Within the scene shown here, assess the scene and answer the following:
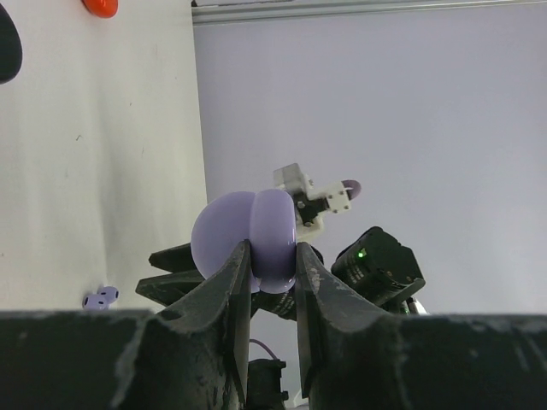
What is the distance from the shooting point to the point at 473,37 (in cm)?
81.4

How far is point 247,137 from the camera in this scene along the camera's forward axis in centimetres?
83.9

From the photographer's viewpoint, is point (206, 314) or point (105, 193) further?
point (105, 193)

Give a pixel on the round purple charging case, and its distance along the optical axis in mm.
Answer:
(244, 231), 154 mm

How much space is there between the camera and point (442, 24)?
81.4 centimetres

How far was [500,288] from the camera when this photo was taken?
2.784 ft

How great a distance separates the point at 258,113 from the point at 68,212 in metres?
0.638

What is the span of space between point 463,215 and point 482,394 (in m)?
0.926

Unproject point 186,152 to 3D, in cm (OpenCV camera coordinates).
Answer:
(-17.3, -9.7, 62.5)

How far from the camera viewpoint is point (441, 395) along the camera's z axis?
0.032 metres

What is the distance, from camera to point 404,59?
0.820m

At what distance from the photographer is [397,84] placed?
824 mm

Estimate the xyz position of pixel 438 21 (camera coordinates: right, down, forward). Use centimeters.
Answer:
(39.5, -45.1, 81.4)

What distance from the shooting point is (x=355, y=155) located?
0.836 metres

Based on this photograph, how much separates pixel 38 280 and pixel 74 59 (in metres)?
0.180

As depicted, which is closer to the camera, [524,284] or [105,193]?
[105,193]

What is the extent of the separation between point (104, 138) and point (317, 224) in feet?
0.711

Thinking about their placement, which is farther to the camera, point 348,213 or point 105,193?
point 348,213
